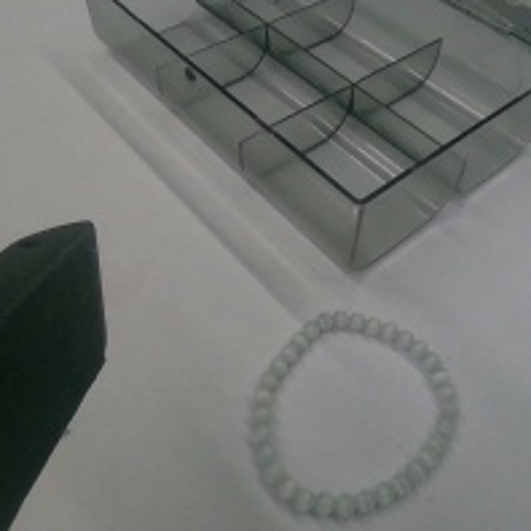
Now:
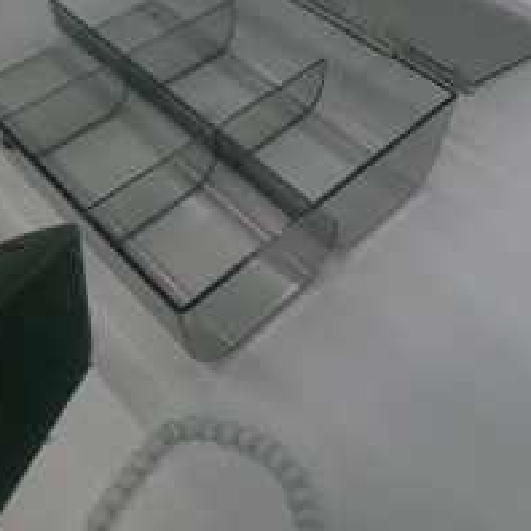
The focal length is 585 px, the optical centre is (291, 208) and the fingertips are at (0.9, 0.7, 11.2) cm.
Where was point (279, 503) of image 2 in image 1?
[419, 385]
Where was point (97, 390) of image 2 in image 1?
[254, 289]
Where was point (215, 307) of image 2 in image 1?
[375, 212]
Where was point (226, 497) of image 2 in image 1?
[374, 376]
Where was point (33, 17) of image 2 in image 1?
out of view
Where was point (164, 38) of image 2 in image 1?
[290, 18]
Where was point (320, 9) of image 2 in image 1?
out of view
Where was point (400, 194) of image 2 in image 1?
[506, 156]
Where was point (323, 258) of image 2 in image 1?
[445, 200]
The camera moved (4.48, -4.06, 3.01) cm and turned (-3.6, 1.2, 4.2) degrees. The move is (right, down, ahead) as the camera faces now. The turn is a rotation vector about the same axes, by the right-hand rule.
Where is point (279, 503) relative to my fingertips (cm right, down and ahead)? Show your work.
In image 1: (419, 385)
Lens distortion: small
With the camera's turn undone = (419, 385) rotated by (3.6, -1.2, -4.2) degrees = (415, 336)
Shift in y = 336 - 503 = -167 px
Pixels from centre = 336 - 208 = 128 px
Depth = (focal length · move down - pixels from centre · move ahead) / shift = (585 · (-4.06) - 128 · 3.01) / (-167) = (-2375.1 - 385.28) / (-167) = -2760.38 / (-167) = 16.5 cm
Right of the camera = (x - centre x) · depth / focal length = (279 - 291) · 16.5 / 585 = -0.3 cm
Down from the camera = (y - centre y) · depth / focal length = (503 - 208) · 16.5 / 585 = 8.3 cm
Offset = (right, down, depth) - fingertips = (-0.3, 8.3, 16.5) - (0.9, 0.7, 11.2) = (-1.2, 7.6, 5.3) cm
Would closing now pinch that exact spot? no
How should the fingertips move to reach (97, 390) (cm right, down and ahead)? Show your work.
In image 1: (254, 289)
Lens distortion: small
With the camera's turn undone = (254, 289) rotated by (3.6, -1.2, -4.2) degrees = (247, 255)
Shift in x = 247 - 97 = 150 px
Pixels from centre = 247 - 291 = -44 px
Depth = (focal length · move right - pixels from centre · move ahead) / shift = (585 · 4.48 - (-44) · 3.01) / 150 = (2620.8 - (-132.44)) / 150 = 2753.24 / 150 = 18.4 cm
Right of the camera = (x - centre x) · depth / focal length = (97 - 291) · 18.4 / 585 = -6.1 cm
Down from the camera = (y - centre y) · depth / focal length = (390 - 208) · 18.4 / 585 = 5.7 cm
Offset = (right, down, depth) - fingertips = (-6.1, 5.7, 18.4) - (0.9, 0.7, 11.2) = (-7.0, 5.0, 7.2) cm
Would closing now pinch that exact spot? no
